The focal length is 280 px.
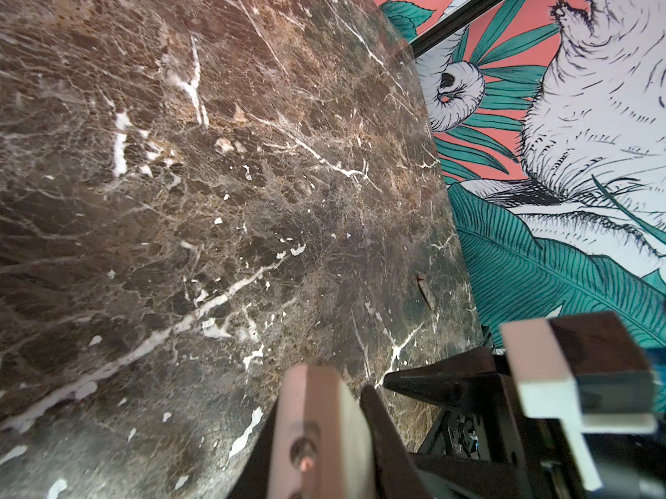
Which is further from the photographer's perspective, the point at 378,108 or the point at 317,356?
the point at 378,108

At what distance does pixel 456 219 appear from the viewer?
74.9 centimetres

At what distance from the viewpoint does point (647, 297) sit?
0.558 meters

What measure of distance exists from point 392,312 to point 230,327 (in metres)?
0.230

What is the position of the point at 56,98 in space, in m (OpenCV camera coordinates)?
(-0.145, -0.074, 0.141)

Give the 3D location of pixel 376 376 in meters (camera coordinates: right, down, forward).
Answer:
(0.047, 0.130, 0.313)

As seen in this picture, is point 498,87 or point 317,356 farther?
point 498,87

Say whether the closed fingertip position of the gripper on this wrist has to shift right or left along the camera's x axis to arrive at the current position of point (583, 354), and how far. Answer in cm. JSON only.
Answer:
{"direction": "right", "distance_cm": 10.4}

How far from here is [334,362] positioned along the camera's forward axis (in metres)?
0.266

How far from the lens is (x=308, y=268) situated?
0.862 feet

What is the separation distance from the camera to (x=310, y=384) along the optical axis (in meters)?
0.064

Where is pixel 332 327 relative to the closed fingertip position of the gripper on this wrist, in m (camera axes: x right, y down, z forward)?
(0.002, 0.022, 0.178)

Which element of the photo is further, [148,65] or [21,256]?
[148,65]

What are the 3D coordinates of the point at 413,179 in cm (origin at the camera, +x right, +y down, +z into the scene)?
(15.1, -12.5, 52.7)

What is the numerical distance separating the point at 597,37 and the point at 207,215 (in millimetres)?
818

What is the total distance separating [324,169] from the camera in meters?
0.312

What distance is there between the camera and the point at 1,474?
108mm

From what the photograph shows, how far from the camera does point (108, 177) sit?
15.3 centimetres

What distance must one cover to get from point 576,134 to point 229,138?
28.39 inches

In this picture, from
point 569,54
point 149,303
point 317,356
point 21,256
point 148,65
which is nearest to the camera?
point 21,256

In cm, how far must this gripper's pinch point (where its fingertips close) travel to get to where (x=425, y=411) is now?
3.3

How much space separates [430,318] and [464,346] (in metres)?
0.156

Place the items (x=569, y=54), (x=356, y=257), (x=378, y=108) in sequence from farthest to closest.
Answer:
(x=569, y=54)
(x=378, y=108)
(x=356, y=257)

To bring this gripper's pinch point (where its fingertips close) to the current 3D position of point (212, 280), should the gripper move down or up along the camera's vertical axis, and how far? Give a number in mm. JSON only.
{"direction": "up", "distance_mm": 29}

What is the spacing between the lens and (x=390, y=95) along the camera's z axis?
52.2 centimetres

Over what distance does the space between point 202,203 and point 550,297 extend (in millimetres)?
751

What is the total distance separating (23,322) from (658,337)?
881mm
